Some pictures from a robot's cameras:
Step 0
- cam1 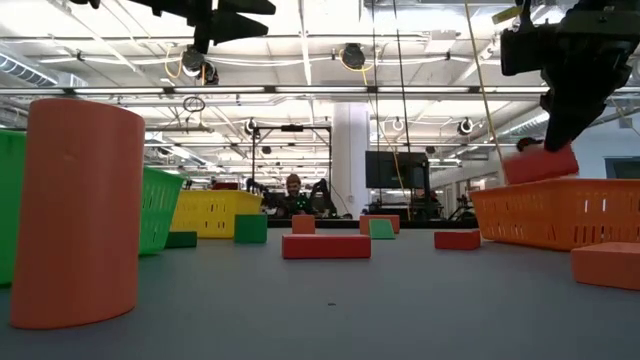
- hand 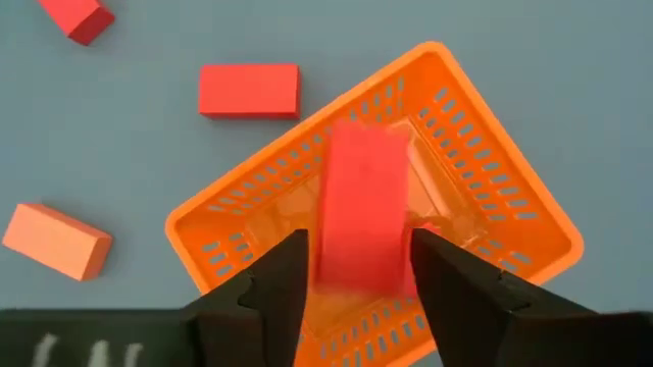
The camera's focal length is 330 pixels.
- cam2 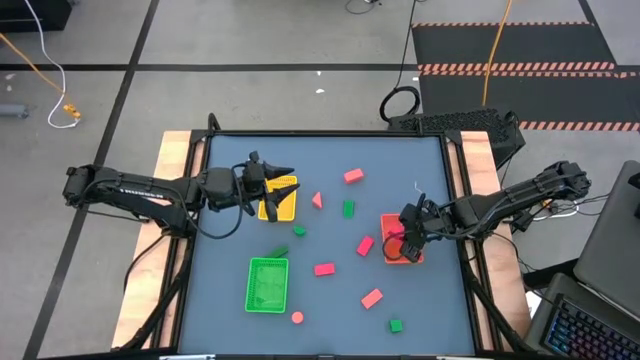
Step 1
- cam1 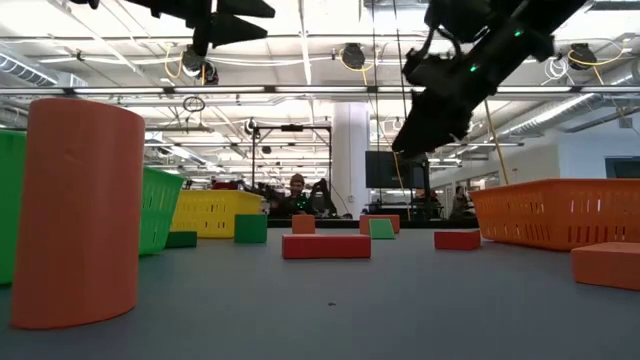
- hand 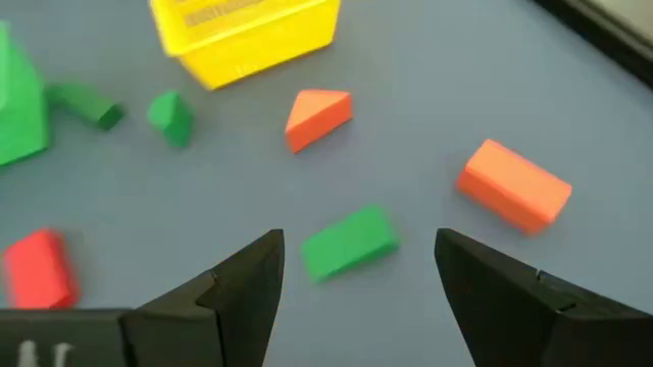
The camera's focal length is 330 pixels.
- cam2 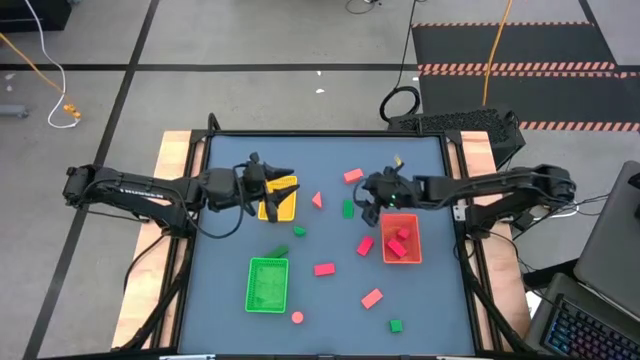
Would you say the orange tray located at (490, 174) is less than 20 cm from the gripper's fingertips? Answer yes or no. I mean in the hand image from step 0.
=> yes
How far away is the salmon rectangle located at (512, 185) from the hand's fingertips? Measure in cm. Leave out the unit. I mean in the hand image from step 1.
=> 14.7
